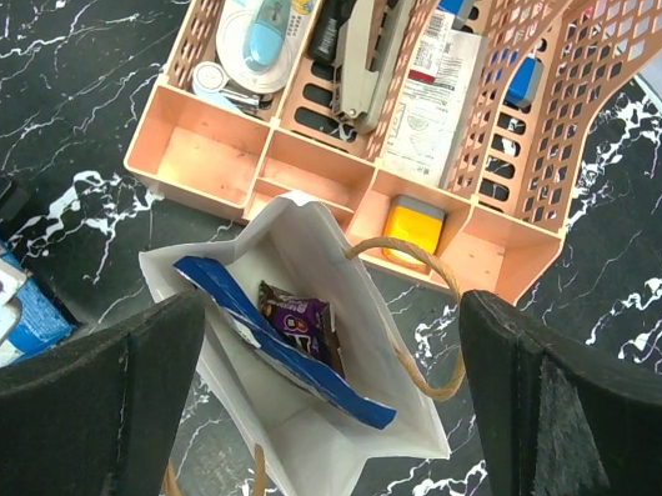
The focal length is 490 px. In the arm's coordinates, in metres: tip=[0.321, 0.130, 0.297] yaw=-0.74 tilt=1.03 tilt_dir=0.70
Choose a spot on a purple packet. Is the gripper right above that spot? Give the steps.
Purple packet: pixel (294, 314)
Going straight down, the gripper lands at: (279, 306)
Offset right in the picture ≈ 0.009 m
Offset up in the picture ≈ -0.005 m
Picture right, in the arm's axes = (cos(yaw), sin(yaw)) = (cos(-0.74), sin(-0.74)) = (0.738, -0.674)
Picture up, in the arm's axes = (-sin(yaw), cos(yaw)) = (0.674, 0.738)
Move = offset right × picture right + offset up × picture up = 0.009 × (0.738, -0.674) + (-0.005) × (0.674, 0.738) = (0.003, -0.010) m
Target = tip + move = (0.321, 0.130) + (0.003, -0.010) = (0.324, 0.120) m
Length of the move = √(0.003² + (-0.010)²) = 0.010 m
Lined up (within 0.02 m)? 0.010 < 0.02, so yes
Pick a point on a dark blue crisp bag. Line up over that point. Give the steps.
Dark blue crisp bag: pixel (277, 345)
Going straight down, the gripper lands at: (279, 306)
Offset right in the picture ≈ -0.009 m
Offset up in the picture ≈ -0.021 m
Picture right, in the arm's axes = (cos(yaw), sin(yaw)) = (cos(-0.74), sin(-0.74)) = (0.738, -0.674)
Picture up, in the arm's axes = (-sin(yaw), cos(yaw)) = (0.674, 0.738)
Move = offset right × picture right + offset up × picture up = -0.009 × (0.738, -0.674) + (-0.021) × (0.674, 0.738) = (-0.021, -0.009) m
Target = tip + move = (0.321, 0.130) + (-0.021, -0.009) = (0.300, 0.121) m
Length of the move = √((-0.021)² + (-0.009)²) = 0.023 m
Lined up before moving (within 0.02 m)? 0.023 ≥ 0.02, so no
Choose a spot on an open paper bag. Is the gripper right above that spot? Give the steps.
Open paper bag: pixel (334, 439)
Going straight down, the gripper lands at: (279, 306)
Offset right in the picture ≈ 0.028 m
Offset up in the picture ≈ -0.079 m
Picture right, in the arm's axes = (cos(yaw), sin(yaw)) = (cos(-0.74), sin(-0.74)) = (0.738, -0.674)
Picture up, in the arm's axes = (-sin(yaw), cos(yaw)) = (0.674, 0.738)
Move = offset right × picture right + offset up × picture up = 0.028 × (0.738, -0.674) + (-0.079) × (0.674, 0.738) = (-0.033, -0.077) m
Target = tip + move = (0.321, 0.130) + (-0.033, -0.077) = (0.288, 0.053) m
Length of the move = √((-0.033)² + (-0.077)²) = 0.084 m
Lined up (within 0.02 m)? 0.084 ≥ 0.02, so no
